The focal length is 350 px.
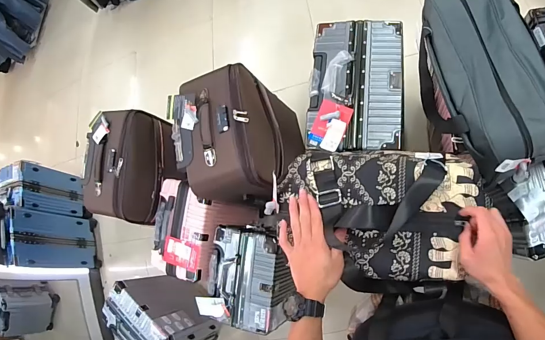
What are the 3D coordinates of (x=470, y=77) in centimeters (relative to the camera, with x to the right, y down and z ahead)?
(39.5, -18.5, 61.3)

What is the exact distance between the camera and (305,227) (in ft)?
2.04

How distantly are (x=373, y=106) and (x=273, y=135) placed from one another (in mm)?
341

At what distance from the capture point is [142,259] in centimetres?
178.6

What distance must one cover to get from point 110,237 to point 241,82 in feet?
4.38

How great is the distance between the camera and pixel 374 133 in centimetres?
92.0

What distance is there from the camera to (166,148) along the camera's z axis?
129.8cm

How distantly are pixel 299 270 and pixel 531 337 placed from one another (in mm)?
396

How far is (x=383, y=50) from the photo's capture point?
3.112 ft

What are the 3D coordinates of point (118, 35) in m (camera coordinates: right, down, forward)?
(-1.158, -0.880, 2.229)

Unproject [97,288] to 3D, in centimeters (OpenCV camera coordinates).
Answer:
(-107.1, 69.9, 181.6)

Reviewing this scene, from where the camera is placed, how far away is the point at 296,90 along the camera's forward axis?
5.640 feet

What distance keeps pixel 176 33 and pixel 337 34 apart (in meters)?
1.43

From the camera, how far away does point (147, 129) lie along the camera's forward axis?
1245 mm

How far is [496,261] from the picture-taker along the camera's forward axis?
1.500 feet

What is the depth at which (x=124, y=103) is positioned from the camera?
2.08 m

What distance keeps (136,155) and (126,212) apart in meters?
0.20
